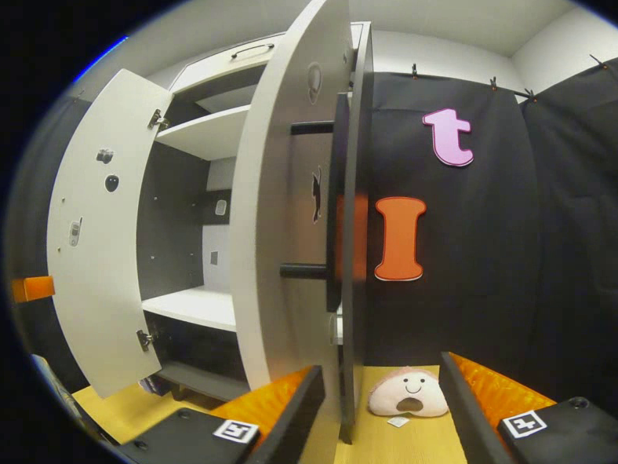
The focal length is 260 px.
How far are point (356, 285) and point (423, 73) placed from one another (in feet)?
3.802

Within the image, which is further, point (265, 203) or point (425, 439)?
point (425, 439)

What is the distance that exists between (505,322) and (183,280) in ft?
3.830

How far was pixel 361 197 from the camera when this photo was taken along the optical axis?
1.433 ft

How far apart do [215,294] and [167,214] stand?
0.958 ft

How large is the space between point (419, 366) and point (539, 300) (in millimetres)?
590

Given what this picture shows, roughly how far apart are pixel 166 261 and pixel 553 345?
137.8 cm

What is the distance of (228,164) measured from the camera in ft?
2.615

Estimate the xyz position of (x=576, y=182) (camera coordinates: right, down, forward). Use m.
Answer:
(0.957, -0.263, 0.518)

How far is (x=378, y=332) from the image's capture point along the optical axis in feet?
2.606

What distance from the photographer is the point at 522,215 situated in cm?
72.2

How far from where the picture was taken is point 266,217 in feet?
0.420

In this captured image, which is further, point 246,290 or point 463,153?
point 463,153

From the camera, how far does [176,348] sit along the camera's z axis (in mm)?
608

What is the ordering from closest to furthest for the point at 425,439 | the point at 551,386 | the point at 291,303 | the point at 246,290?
1. the point at 246,290
2. the point at 291,303
3. the point at 425,439
4. the point at 551,386

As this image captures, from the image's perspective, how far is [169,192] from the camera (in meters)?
0.647

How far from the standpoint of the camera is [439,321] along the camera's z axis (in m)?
0.761

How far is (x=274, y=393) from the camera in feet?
0.331

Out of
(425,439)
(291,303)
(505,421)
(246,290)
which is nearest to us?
(505,421)

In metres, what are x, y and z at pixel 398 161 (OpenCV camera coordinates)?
(0.305, -0.294, 0.827)

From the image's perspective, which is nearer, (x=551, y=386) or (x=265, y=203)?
(x=265, y=203)

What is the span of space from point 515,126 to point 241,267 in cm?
126.2

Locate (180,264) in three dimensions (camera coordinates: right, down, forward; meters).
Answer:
(-0.401, 0.099, 0.700)
